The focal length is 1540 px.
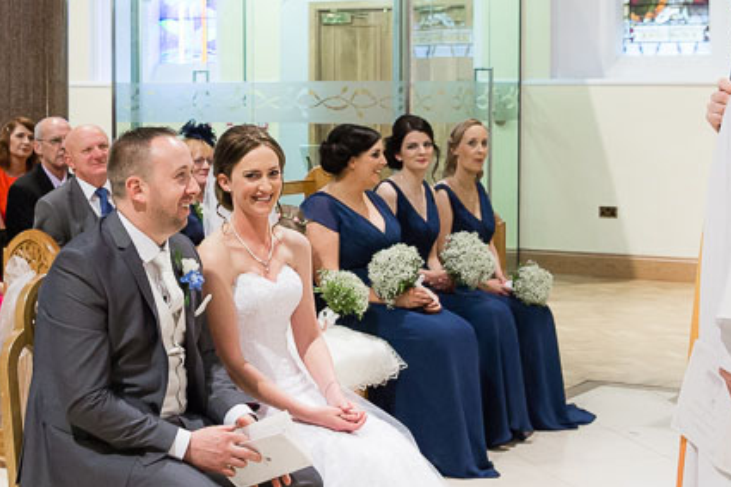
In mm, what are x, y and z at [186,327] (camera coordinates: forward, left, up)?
(3749, 437, -205)

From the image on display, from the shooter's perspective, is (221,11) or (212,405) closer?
(212,405)

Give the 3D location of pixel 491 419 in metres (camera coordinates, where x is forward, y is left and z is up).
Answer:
(6.58, -0.53, -0.75)

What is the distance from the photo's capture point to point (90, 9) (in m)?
14.5

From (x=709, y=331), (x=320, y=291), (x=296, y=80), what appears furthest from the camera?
(x=296, y=80)

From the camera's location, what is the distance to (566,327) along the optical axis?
9.95 m

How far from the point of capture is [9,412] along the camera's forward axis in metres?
3.70

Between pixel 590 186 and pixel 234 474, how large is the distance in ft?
30.5

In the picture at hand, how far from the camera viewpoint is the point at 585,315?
1044cm

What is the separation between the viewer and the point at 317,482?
12.1 feet

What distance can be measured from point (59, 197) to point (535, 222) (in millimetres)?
7100

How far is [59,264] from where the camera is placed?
3.50 metres

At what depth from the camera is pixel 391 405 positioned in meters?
6.11

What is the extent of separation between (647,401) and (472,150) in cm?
157

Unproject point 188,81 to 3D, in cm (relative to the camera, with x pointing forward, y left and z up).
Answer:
(1084, 125, 114)

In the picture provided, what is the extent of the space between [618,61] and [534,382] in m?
6.23

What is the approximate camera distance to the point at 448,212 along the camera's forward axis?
6962 mm

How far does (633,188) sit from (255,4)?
3540mm

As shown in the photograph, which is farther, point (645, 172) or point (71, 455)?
point (645, 172)

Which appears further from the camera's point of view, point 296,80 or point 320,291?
point 296,80

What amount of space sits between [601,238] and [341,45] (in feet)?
10.3

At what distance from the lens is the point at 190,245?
12.6ft

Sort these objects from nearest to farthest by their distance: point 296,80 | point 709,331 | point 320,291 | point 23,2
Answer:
1. point 709,331
2. point 320,291
3. point 23,2
4. point 296,80
